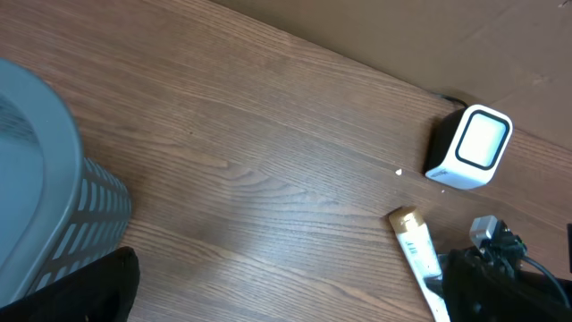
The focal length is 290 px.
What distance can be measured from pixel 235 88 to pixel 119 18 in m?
0.21

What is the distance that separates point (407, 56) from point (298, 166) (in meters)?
0.26

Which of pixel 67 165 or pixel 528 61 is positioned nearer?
pixel 67 165

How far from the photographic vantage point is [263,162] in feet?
1.50

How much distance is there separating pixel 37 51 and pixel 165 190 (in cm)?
27.8

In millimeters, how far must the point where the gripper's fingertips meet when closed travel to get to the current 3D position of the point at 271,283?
362

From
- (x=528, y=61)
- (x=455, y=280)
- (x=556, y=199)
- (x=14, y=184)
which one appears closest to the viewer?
(x=455, y=280)

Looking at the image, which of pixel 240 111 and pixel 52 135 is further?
pixel 240 111

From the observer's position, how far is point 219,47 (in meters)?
0.48

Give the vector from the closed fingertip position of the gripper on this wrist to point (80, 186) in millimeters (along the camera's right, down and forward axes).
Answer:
(-112, -20, 61)

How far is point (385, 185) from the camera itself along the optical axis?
0.49 metres

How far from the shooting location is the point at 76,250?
217 millimetres

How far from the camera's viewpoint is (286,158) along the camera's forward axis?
46.7 centimetres

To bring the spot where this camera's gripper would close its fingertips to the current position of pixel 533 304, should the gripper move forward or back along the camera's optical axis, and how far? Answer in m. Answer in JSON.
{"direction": "back", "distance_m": 0.039}

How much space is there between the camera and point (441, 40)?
430mm

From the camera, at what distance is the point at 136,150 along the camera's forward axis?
423 millimetres

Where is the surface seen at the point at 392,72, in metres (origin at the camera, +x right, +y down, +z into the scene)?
(0.192, -0.165, 0.530)

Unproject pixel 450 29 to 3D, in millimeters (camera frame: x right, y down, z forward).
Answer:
(229, -188, 406)

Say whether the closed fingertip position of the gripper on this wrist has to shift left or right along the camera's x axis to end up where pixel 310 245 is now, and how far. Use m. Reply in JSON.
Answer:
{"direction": "right", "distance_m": 0.036}

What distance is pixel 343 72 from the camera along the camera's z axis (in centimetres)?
51.6

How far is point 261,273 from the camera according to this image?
16.80 inches

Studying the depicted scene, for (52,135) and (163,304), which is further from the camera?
(163,304)

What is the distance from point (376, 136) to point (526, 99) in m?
0.26

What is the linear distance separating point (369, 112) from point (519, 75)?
0.23 metres

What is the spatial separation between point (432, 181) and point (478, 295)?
0.49 meters

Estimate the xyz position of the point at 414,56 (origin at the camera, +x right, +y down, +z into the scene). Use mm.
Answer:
(209, -174, 477)

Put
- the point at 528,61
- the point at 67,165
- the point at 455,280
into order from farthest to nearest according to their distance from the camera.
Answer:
1. the point at 528,61
2. the point at 67,165
3. the point at 455,280
